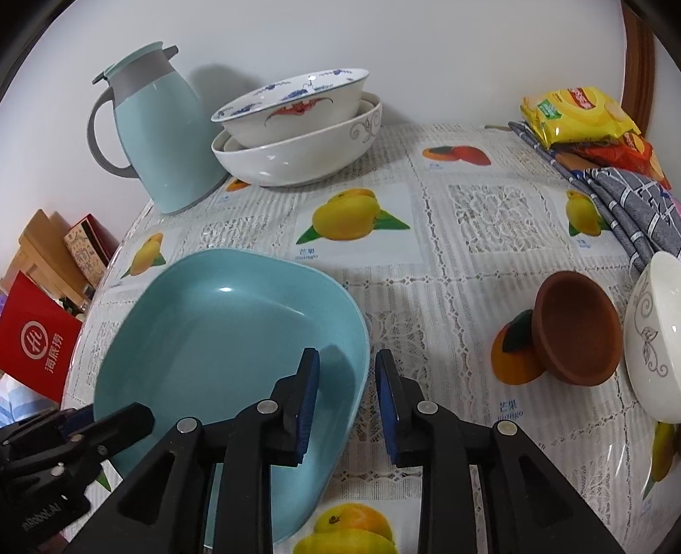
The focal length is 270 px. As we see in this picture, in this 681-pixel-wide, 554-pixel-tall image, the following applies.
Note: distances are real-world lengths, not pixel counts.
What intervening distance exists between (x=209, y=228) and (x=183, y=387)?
18.0 centimetres

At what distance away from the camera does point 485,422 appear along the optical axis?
110 millimetres

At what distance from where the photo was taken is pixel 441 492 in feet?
0.13

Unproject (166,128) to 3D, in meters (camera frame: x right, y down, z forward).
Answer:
(-0.207, -0.179, 0.230)

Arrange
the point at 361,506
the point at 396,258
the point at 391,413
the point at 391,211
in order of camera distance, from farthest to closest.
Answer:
the point at 391,211 > the point at 396,258 > the point at 361,506 > the point at 391,413

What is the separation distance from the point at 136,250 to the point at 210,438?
32.3cm

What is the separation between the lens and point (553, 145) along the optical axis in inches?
9.41

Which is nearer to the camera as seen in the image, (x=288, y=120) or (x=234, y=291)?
(x=234, y=291)

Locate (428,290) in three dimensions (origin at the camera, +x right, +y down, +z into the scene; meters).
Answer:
(0.056, 0.009, 0.165)

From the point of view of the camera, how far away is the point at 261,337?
0.14 metres

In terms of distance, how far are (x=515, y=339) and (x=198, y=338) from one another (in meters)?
0.19

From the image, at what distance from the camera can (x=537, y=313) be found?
111 millimetres

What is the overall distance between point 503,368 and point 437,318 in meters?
0.05

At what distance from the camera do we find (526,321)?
0.446ft

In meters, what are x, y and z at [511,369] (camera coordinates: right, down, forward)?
(0.098, 0.052, 0.123)

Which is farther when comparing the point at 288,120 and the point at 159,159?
the point at 159,159

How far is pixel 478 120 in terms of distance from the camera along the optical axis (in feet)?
1.10

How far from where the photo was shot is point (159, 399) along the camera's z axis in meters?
0.12

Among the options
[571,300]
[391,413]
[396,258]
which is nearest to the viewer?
[391,413]

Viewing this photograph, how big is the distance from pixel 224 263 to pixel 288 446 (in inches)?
4.77

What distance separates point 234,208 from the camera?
270mm

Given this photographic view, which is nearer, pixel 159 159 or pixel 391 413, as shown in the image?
pixel 391 413

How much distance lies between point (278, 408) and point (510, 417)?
121 mm
